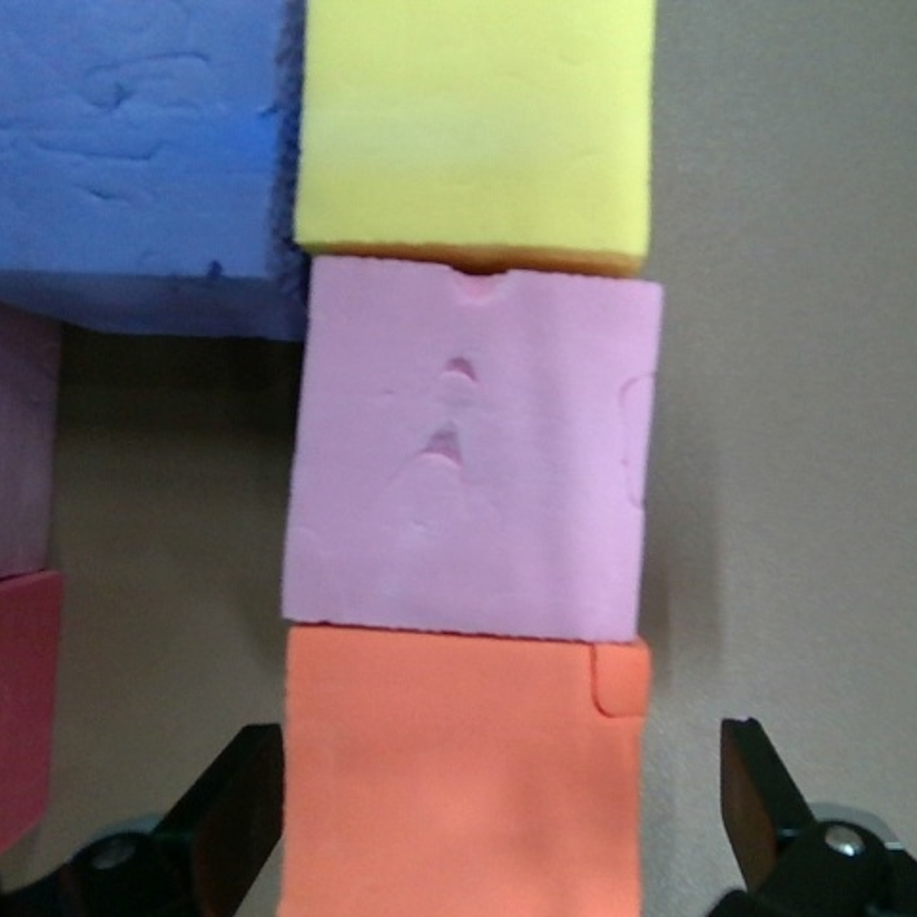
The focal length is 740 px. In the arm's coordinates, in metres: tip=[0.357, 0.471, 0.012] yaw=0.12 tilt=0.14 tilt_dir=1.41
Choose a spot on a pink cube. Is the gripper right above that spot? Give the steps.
Pink cube: pixel (469, 457)
Going straight down, the gripper lands at: (503, 730)
Gap right in the image ≈ -0.005 m
Gap up in the image ≈ 0.060 m
Image right, in the arm's axes = (cos(yaw), sin(yaw)) = (cos(0.12), sin(0.12)) = (0.993, 0.120)
Image up, in the arm's axes = (-sin(yaw), cos(yaw)) = (-0.120, 0.993)
Move = gap right × image right + gap up × image up = -0.005 × (0.993, 0.120) + 0.060 × (-0.120, 0.993) = (-0.012, 0.059) m
Target = tip + move = (0.357, 0.471) + (-0.012, 0.059) = (0.345, 0.530) m
Distance to move = √((-0.012)² + 0.059²) = 0.060 m
Lined up (within 0.02 m)? 0.060 ≥ 0.02, so no
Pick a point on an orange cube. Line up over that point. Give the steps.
Orange cube: pixel (463, 774)
Going straight down, the gripper lands at: (503, 730)
Gap right in the image ≈ -0.006 m
Gap up in the image ≈ 0.007 m, after correcting for the viewing angle (in raw pixels, the point is below the landing spot)
Image right, in the arm's axes = (cos(yaw), sin(yaw)) = (cos(0.12), sin(0.12)) = (0.993, 0.120)
Image up, in the arm's axes = (-sin(yaw), cos(yaw)) = (-0.120, 0.993)
Move = gap right × image right + gap up × image up = -0.006 × (0.993, 0.120) + 0.007 × (-0.120, 0.993) = (-0.007, 0.006) m
Target = tip + move = (0.357, 0.471) + (-0.007, 0.006) = (0.350, 0.477) m
Distance to move = √((-0.007)² + 0.006²) = 0.009 m
Lined up already (within 0.02 m)? 0.009 < 0.02, so yes
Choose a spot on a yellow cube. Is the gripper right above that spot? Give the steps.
Yellow cube: pixel (476, 125)
Going straight down, the gripper lands at: (503, 730)
Gap right in the image ≈ -0.003 m
Gap up in the image ≈ 0.115 m
Image right, in the arm's axes = (cos(yaw), sin(yaw)) = (cos(0.12), sin(0.12)) = (0.993, 0.120)
Image up, in the arm's axes = (-sin(yaw), cos(yaw)) = (-0.120, 0.993)
Move = gap right × image right + gap up × image up = -0.003 × (0.993, 0.120) + 0.115 × (-0.120, 0.993) = (-0.017, 0.114) m
Target = tip + move = (0.357, 0.471) + (-0.017, 0.114) = (0.340, 0.585) m
Distance to move = √((-0.017)² + 0.114²) = 0.115 m
Lined up (within 0.02 m)? 0.115 ≥ 0.02, so no
